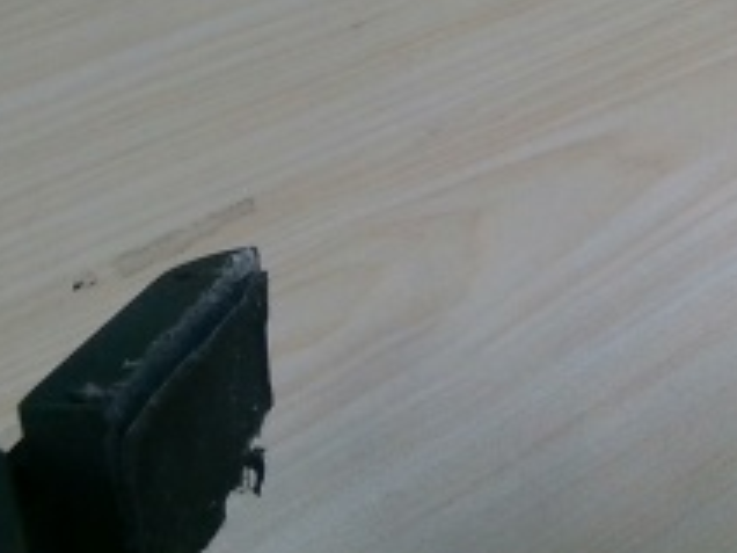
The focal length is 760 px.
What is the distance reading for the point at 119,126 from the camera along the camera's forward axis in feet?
0.815

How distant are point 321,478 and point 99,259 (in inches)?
3.66

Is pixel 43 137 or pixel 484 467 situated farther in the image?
pixel 43 137

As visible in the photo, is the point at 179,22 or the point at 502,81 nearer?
the point at 502,81

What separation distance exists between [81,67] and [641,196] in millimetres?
191

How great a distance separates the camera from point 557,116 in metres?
0.217

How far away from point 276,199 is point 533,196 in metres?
0.072

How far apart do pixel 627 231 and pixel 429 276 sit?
0.053 metres

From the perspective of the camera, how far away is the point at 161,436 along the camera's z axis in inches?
2.91

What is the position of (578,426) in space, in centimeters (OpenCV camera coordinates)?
(4.7, 3.3, 16.5)

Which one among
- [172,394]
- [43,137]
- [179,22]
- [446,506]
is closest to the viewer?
[172,394]

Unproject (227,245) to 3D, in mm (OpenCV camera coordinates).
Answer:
(-37, -9, 213)

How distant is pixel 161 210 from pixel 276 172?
3.4 centimetres

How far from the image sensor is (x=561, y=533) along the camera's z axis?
0.502ft

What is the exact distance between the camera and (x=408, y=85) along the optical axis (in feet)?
0.775

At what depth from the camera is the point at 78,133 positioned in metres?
0.250

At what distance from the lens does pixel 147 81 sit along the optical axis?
0.849 feet

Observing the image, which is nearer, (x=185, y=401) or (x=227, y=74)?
(x=185, y=401)

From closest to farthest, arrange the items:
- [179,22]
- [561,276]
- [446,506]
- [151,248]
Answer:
[446,506], [561,276], [151,248], [179,22]

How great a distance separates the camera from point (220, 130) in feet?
0.787

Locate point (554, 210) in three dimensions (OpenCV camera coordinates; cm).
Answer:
(5.0, -1.8, 19.8)

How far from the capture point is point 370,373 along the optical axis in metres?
0.183

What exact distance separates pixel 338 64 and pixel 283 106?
0.024 metres
